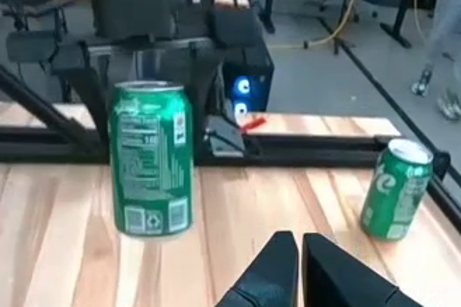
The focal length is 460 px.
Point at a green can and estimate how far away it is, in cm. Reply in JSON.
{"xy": [150, 118], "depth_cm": 32.8}
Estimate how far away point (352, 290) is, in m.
0.074
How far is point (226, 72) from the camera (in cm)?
203.7
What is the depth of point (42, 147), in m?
0.633
